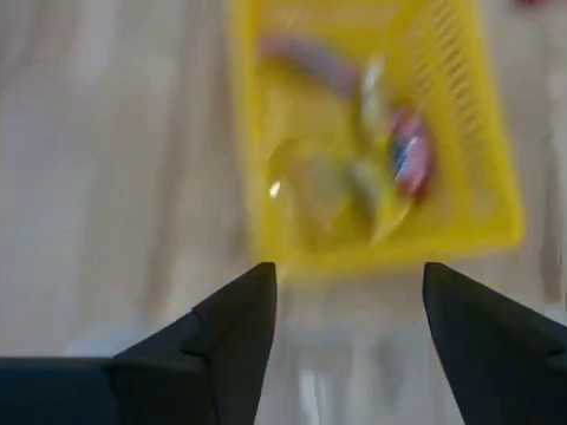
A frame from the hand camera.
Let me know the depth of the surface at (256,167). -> About 14.5cm.
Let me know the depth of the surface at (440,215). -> About 19.2cm.
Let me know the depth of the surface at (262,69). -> About 20.9cm.
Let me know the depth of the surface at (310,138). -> About 20.5cm.
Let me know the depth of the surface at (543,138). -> About 22.9cm.
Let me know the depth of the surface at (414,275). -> About 20.0cm.
